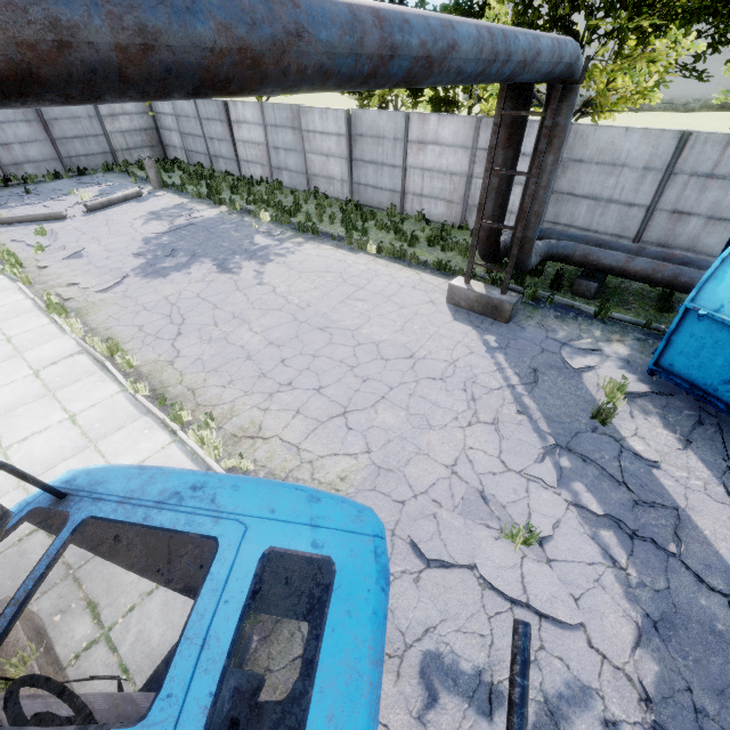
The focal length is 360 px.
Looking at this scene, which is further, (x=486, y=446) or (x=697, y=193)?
(x=697, y=193)

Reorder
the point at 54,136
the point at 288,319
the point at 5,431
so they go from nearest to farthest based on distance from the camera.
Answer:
the point at 5,431 → the point at 288,319 → the point at 54,136

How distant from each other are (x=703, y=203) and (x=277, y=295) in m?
11.8

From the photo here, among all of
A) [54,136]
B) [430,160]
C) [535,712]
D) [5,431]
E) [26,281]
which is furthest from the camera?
[54,136]

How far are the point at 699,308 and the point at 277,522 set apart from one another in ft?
23.6

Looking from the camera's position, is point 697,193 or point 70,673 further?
point 697,193

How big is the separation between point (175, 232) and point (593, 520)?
1598 cm

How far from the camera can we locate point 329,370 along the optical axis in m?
7.74

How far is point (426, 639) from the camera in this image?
4.07m

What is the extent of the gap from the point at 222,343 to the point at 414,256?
684 cm

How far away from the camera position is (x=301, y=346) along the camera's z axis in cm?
841

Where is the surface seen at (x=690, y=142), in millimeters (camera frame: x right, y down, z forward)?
(8378, -5737, 9391)

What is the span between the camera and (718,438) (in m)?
6.24

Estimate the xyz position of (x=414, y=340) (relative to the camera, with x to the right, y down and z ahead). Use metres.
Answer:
(1.17, -0.58, 8.59)

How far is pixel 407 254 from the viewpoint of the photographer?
40.7 ft

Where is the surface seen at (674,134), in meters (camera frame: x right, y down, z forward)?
(8.07, -6.02, 9.51)

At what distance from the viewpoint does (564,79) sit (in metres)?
6.38

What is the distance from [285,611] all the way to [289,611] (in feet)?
0.12

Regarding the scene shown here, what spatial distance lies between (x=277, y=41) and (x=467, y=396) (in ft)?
19.9

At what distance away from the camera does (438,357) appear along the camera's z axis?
8.07 metres

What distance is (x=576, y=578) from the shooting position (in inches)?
179

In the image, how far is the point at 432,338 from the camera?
8.66 meters

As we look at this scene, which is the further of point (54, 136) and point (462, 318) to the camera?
point (54, 136)
